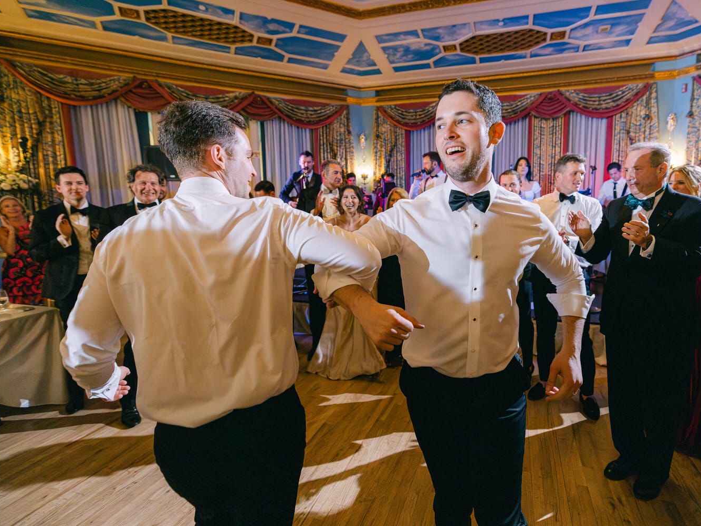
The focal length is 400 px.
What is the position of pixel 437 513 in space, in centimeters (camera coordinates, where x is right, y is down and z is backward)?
(29, 84, -133)

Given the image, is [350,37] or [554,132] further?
[554,132]

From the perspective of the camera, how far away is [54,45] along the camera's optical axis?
582cm

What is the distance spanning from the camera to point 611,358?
212 cm

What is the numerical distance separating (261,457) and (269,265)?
1.68 ft

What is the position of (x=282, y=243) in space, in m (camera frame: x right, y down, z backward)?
(-0.17, -0.05, -1.04)

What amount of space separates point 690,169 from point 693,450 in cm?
171

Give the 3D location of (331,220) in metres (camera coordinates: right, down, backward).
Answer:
(-0.19, -0.42, -4.02)

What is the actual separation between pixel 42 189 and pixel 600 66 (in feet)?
31.3

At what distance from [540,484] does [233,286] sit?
203cm

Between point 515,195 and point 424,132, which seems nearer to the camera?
point 515,195

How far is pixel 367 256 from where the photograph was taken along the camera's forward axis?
3.19ft

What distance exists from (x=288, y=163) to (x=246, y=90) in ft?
5.22

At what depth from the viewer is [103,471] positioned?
93.1 inches

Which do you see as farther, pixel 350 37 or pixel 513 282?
pixel 350 37

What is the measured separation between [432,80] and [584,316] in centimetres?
816

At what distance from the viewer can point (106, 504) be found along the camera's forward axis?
6.83ft

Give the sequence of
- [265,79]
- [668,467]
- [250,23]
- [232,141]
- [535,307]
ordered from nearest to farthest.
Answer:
[232,141] → [668,467] → [535,307] → [250,23] → [265,79]

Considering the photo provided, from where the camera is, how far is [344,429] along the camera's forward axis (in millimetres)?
2701

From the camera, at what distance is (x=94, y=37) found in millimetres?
5990

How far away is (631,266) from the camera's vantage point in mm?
1988

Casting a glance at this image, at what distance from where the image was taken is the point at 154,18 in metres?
5.70

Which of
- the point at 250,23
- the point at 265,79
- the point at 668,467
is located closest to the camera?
the point at 668,467
